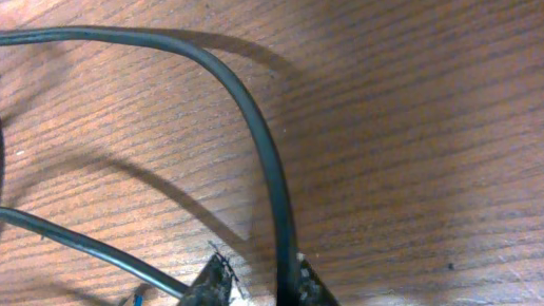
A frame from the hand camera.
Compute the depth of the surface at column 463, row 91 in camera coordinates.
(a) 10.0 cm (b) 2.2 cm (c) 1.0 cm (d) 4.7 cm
(a)
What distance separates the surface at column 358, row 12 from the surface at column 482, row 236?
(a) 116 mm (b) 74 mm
(b)
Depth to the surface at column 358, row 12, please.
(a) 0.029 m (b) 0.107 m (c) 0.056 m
(b)
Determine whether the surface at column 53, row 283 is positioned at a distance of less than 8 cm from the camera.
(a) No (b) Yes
(a)
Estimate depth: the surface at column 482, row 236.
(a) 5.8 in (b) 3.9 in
(b)
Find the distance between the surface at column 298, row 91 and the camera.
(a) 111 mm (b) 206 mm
(a)
